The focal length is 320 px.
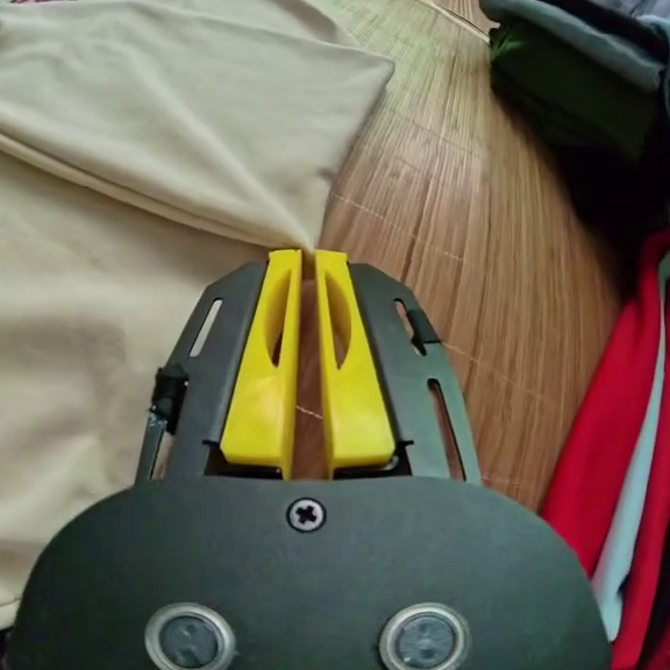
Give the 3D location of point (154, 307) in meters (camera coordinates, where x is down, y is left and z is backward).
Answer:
(-0.009, 0.077, -0.125)

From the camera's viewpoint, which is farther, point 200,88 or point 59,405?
point 200,88

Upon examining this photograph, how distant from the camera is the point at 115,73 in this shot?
0.442 ft

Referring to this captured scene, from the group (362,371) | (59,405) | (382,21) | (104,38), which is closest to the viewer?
(362,371)

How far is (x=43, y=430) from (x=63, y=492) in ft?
0.087

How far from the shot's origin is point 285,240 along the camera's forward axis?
0.489 feet

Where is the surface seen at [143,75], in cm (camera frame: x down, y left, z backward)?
(-16.6, 12.7, -14.2)

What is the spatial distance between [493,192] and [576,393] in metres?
0.185

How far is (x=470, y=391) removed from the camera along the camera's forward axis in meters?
0.184

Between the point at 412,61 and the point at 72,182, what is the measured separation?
33.1 centimetres

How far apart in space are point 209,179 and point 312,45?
17.6cm

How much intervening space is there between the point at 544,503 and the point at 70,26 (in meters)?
0.515

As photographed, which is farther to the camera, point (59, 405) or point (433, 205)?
point (433, 205)

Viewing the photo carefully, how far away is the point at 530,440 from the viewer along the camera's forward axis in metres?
0.201

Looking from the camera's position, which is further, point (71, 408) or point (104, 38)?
point (104, 38)

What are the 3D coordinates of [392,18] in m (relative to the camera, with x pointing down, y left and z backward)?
(-0.376, -0.080, -0.265)

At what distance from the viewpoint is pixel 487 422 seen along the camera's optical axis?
0.609 ft

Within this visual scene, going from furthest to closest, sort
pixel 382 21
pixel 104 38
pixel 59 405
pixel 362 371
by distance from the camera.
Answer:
pixel 382 21, pixel 104 38, pixel 59 405, pixel 362 371

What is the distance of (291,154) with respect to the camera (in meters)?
0.170

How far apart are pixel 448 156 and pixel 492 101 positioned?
0.527 feet

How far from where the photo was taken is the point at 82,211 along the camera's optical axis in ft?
0.394

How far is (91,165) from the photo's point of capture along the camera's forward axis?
0.395ft

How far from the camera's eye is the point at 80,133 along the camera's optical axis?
4.77 inches
